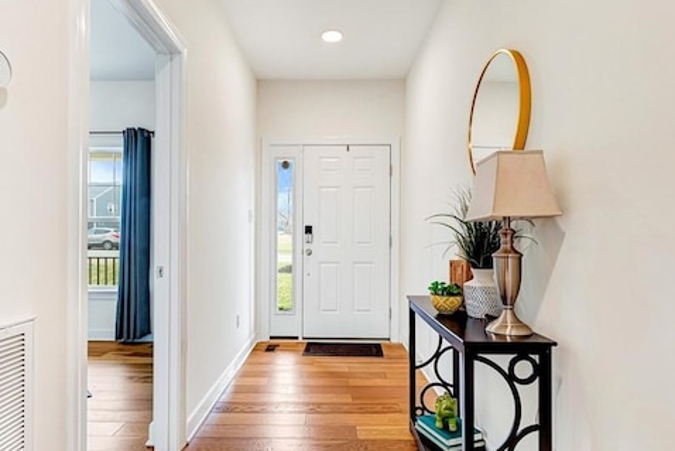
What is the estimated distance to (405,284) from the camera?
4.34m

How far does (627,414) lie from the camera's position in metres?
1.17

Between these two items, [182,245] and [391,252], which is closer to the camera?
[182,245]

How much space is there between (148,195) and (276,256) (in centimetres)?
143

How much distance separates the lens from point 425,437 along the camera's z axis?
2.22 metres

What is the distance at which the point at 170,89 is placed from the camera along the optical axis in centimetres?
218

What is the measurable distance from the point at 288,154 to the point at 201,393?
2658 mm

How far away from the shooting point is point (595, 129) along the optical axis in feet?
4.39

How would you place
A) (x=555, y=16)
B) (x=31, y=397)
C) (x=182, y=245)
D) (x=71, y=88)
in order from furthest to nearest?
(x=182, y=245)
(x=555, y=16)
(x=71, y=88)
(x=31, y=397)

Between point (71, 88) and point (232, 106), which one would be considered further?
point (232, 106)

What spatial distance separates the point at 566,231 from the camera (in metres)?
1.48

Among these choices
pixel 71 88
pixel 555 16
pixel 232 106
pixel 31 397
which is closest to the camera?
pixel 31 397

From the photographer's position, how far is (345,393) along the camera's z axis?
3.00 meters

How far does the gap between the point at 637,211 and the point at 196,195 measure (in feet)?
6.62

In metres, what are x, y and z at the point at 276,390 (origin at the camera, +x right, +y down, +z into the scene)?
(-0.42, 1.13, 3.03)

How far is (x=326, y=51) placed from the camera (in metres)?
3.86

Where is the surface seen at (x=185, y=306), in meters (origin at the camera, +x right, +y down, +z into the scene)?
(-0.77, 0.41, 2.23)

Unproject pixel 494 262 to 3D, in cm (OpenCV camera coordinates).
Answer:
(55, 13, 163)

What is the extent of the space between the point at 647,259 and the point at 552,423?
73 centimetres

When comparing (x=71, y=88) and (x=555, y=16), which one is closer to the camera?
(x=71, y=88)

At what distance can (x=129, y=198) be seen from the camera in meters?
4.44

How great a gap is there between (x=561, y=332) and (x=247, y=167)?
3.06m

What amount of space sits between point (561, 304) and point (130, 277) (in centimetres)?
404
